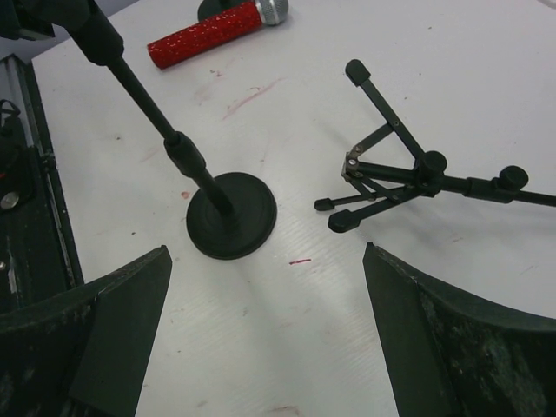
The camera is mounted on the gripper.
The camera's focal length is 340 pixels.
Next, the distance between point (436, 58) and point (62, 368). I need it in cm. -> About 51.6 centimetres.
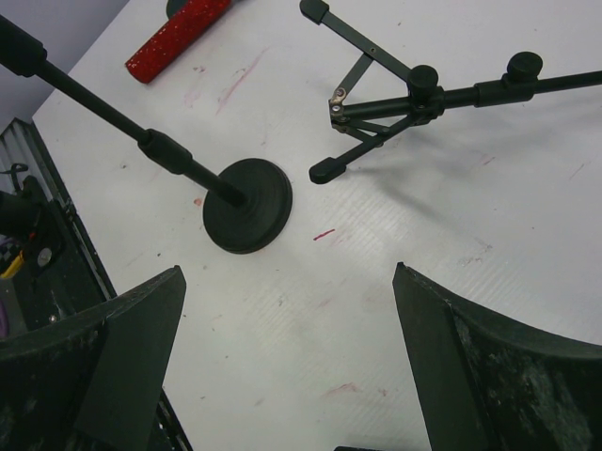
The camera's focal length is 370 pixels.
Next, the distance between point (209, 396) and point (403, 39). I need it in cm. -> About 42.5 centimetres.
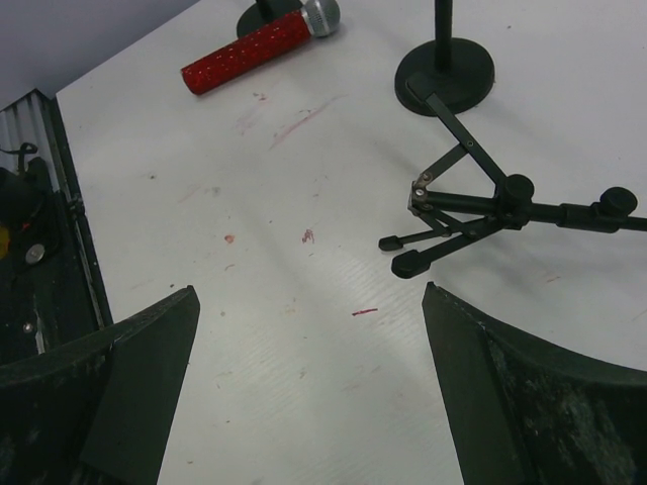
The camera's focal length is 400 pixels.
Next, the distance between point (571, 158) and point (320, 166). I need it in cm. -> About 25.3 centimetres.
